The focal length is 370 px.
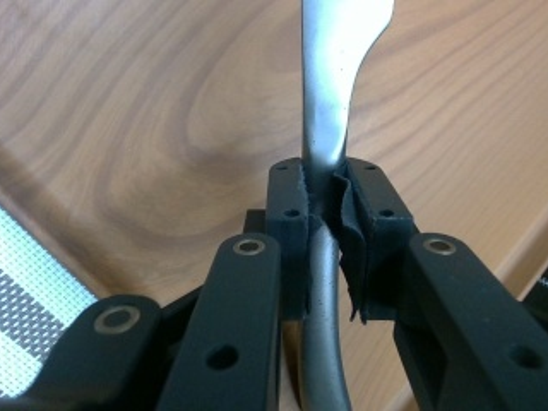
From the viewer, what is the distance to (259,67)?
13.0cm

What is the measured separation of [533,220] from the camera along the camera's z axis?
18.3 centimetres

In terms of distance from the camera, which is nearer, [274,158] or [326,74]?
[326,74]

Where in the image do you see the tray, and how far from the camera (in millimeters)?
(146, 103), 118 millimeters

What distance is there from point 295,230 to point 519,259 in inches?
6.14

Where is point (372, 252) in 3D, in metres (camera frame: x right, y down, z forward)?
(0.021, 0.010, 0.077)

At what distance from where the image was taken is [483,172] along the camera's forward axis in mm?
170

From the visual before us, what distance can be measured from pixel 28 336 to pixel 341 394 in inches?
3.66

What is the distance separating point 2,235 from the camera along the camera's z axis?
0.359 feet

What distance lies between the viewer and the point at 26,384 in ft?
0.370

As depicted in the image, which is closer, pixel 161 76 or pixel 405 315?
pixel 405 315

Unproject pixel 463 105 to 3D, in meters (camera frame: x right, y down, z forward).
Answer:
(0.086, -0.046, 0.164)

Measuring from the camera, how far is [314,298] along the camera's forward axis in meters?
0.101

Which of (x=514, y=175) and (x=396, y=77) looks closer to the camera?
(x=396, y=77)

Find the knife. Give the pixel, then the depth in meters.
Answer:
(336, 103), 0.090 meters

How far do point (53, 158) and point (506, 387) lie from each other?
4.66 inches

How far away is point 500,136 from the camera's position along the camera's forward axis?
0.569 ft

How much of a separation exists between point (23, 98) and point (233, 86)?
0.198ft

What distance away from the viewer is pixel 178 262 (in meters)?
0.124
